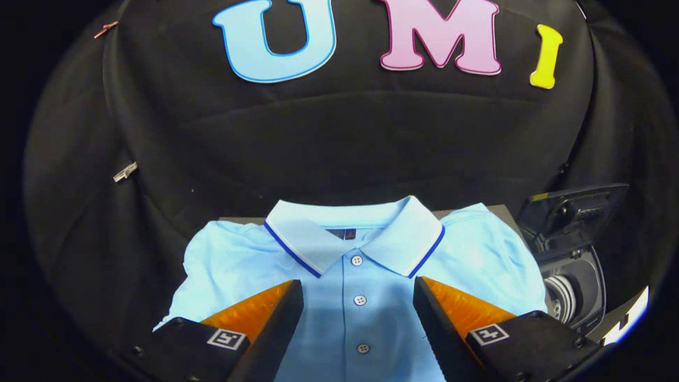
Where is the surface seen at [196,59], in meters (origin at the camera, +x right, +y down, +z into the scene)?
(-0.416, -0.411, 0.416)

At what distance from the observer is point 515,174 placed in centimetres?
71.3

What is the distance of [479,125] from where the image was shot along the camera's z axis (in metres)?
0.585

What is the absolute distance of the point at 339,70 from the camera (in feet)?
1.602

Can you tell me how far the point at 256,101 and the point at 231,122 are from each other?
4.49 inches

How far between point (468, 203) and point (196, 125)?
3.485ft

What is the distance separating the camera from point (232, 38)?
391 millimetres

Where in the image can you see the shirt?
[359, 293]

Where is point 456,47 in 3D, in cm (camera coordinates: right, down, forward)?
(30.0, -43.7, 41.6)

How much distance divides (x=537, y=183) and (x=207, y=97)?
135.1 cm

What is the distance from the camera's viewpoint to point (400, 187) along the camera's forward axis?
76.8cm

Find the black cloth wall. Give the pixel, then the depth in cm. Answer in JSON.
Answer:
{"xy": [352, 139], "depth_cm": 63.7}

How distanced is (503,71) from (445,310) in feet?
2.406

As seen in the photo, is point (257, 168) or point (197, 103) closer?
point (197, 103)

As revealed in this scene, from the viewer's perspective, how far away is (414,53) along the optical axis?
44.6 centimetres

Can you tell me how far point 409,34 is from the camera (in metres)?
0.407

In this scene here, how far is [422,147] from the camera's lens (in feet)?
2.148

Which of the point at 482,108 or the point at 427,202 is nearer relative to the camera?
the point at 482,108

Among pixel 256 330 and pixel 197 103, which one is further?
pixel 197 103

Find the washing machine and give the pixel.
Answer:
[570,278]
